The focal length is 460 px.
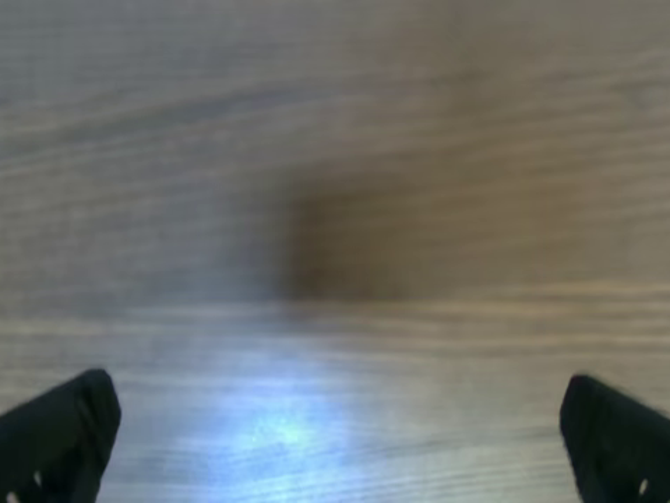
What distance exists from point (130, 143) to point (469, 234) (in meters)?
0.195

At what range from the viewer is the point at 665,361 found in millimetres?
239

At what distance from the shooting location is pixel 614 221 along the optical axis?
0.249 metres

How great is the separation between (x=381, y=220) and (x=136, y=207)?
0.135m

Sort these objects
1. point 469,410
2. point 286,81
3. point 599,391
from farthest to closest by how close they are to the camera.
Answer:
1. point 286,81
2. point 469,410
3. point 599,391

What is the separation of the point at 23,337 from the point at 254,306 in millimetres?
124

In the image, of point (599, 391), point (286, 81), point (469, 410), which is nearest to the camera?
point (599, 391)

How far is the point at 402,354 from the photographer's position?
0.240 m

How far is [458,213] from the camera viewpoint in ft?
0.821

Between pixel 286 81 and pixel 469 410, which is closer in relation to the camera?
pixel 469 410

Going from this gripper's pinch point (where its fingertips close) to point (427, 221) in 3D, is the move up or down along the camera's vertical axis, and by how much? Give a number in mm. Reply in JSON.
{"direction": "up", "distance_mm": 48}

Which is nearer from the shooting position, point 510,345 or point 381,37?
point 510,345

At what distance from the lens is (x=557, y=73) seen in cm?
26.0

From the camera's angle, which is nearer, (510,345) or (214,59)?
(510,345)

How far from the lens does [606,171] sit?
0.253 meters

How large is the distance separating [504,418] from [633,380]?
7.2cm

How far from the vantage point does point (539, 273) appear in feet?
0.805

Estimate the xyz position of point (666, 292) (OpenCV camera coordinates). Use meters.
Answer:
(0.180, 0.022, 0.244)

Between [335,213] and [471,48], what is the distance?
0.124m

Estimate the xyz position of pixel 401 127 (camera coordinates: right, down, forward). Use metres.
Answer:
(0.037, -0.069, 0.257)

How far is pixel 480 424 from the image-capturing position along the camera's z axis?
0.773 feet

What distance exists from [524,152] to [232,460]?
0.747ft

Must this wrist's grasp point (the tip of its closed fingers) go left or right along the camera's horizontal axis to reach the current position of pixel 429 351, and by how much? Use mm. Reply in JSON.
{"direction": "right", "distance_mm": 48}

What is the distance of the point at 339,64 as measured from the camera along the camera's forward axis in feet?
0.862

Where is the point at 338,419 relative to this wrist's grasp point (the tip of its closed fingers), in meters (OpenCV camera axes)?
(0.000, 0.056, 0.137)

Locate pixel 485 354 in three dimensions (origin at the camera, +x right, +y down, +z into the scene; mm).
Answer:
(79, 54, 240)

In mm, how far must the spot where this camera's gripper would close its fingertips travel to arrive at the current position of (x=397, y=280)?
151
